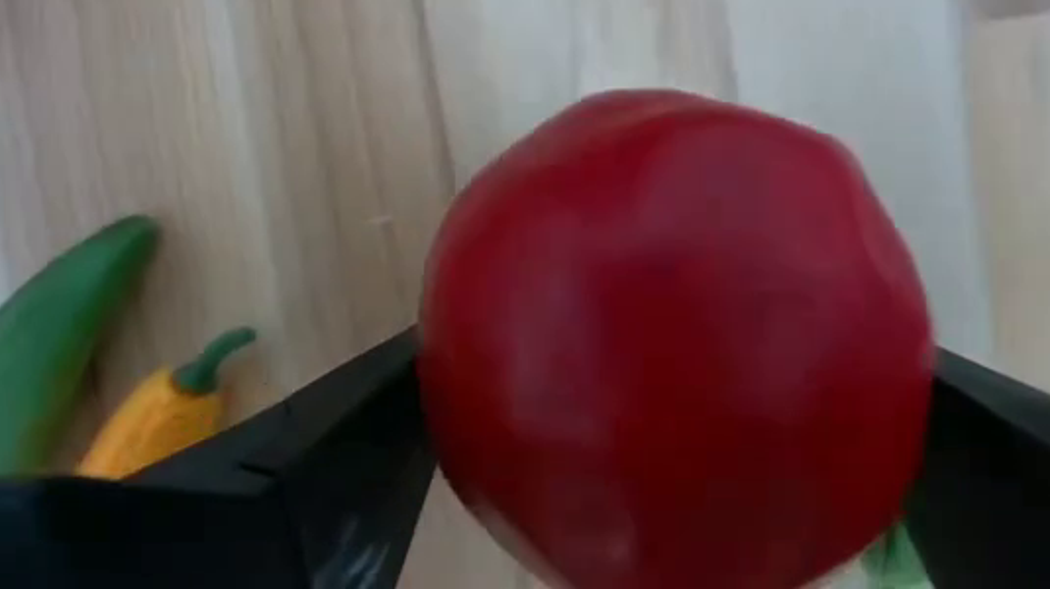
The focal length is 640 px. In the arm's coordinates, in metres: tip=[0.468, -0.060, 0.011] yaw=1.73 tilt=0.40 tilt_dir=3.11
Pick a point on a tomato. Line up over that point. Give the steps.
Tomato: at (680, 352)
Where the gripper would land: (649, 347)
Error right in the image ≈ -0.005 m, ignoring height (the point only appears right of the landing spot because of the viewpoint)
Error up in the image ≈ 0.005 m
Image right, in the arm's axes = (cos(yaw), sin(yaw)) = (cos(1.73), sin(1.73)) = (-0.159, 0.987)
Image up, in the arm's axes = (-sin(yaw), cos(yaw)) = (-0.987, -0.159)
Move = error right · image right + error up · image up = -0.005 · (-0.159, 0.987) + 0.005 · (-0.987, -0.159) = (-0.004, -0.006) m
Target = tip + move = (0.468, -0.060) + (-0.004, -0.006) = (0.464, -0.066) m
Distance to move = √((-0.004)² + (-0.006)²) = 0.007 m
Lined up to begin with (within 0.02 m)? 0.007 < 0.02, so yes
